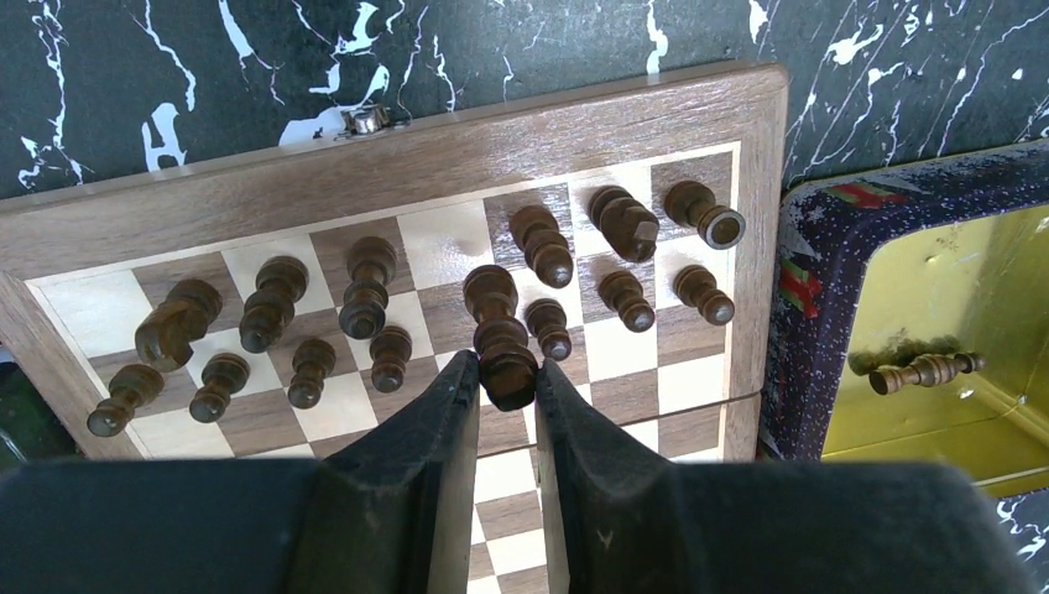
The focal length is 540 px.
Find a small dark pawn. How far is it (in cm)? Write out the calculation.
Position in the image: (697, 291)
Edge pixels: (680, 271), (730, 321)
Size in pixels = √((730 - 680)² + (321 - 271)²) = 71 px
True size ≈ 2.8 cm
Distance from the camera = focal length · true size / size in pixels = 540 · 2.8 / 71 = 21.3 cm
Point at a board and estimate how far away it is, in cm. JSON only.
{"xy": [424, 186], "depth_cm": 18.3}
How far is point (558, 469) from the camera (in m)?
0.07
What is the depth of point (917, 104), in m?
0.22
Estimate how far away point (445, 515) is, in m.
0.06
